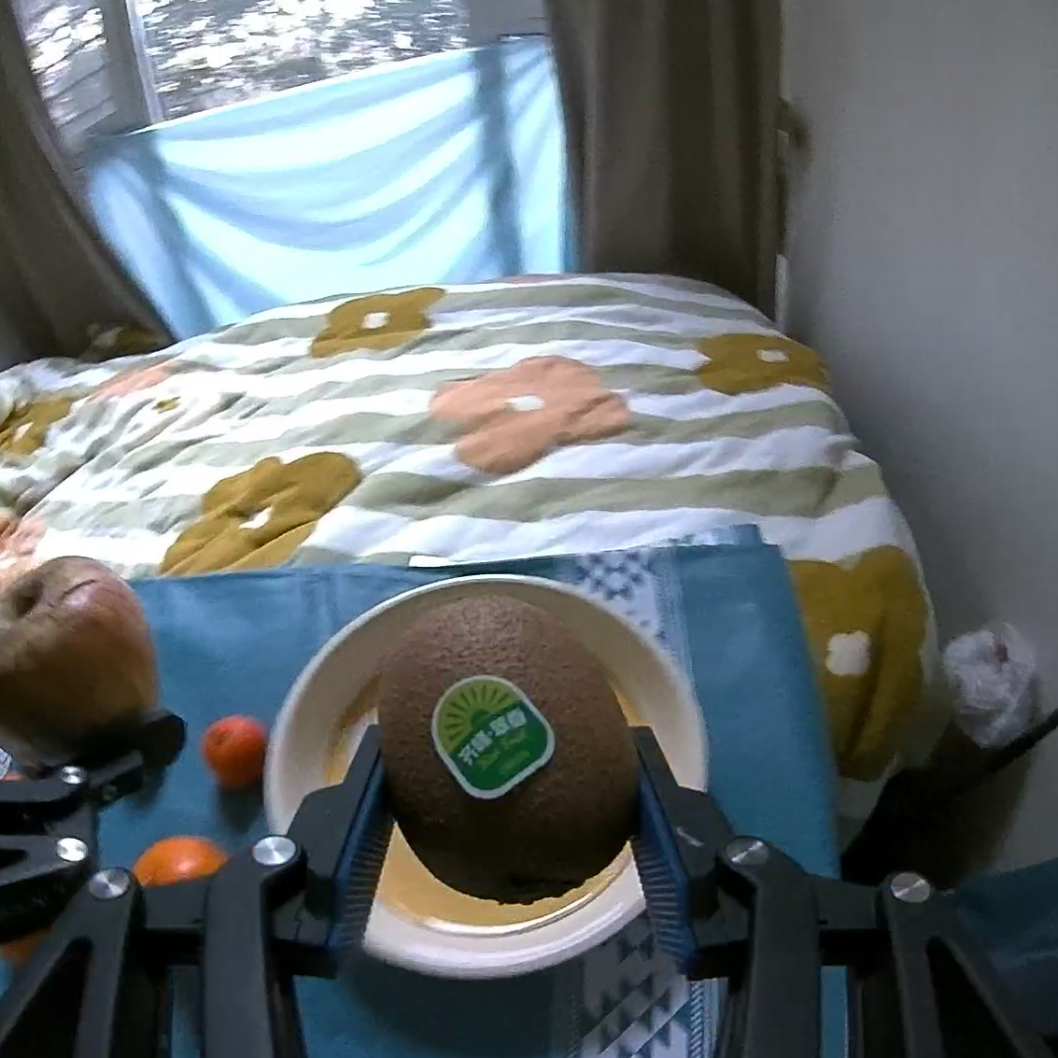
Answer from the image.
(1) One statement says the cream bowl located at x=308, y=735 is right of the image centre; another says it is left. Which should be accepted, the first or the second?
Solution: the second
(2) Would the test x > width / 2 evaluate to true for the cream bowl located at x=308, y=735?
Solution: no
